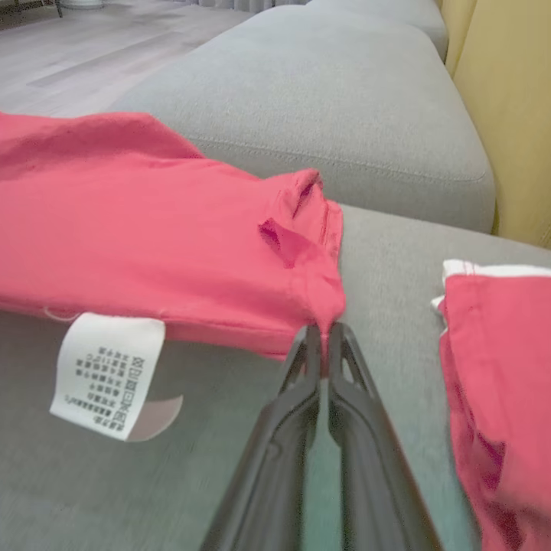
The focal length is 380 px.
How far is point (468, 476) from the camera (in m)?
0.145
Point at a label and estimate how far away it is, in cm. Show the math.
Location: (110, 345)
Opposite edges: (111, 437), (129, 317)
Size in pixels = sqrt((129 - 111)**2 + (437 - 317)**2) = 121 px
Actual size ~ 3.2 cm
Distance = focal length * actual size / size in pixels = 380 * 3.2 / 121 = 10.0 cm
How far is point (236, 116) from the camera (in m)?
0.474
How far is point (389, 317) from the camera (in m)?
0.213
